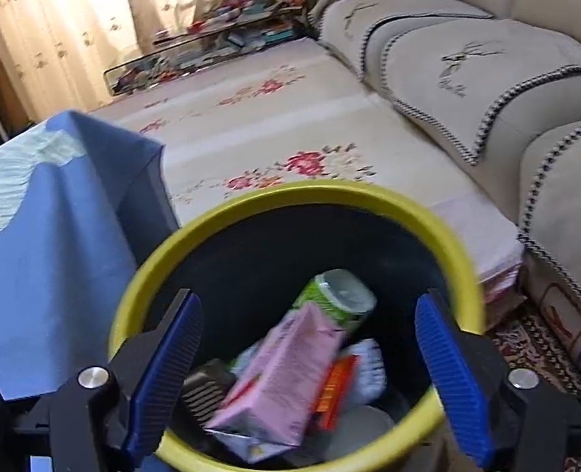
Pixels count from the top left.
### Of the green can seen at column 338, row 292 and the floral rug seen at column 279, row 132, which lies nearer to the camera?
The green can

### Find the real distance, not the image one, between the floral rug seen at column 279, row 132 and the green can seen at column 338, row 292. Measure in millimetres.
1194 millimetres

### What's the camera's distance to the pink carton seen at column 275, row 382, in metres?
0.240 metres

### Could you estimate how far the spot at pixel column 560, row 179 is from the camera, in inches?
23.5 inches

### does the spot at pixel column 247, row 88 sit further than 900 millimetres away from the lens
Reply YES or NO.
YES

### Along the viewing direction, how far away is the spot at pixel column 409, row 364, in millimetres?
321 millimetres

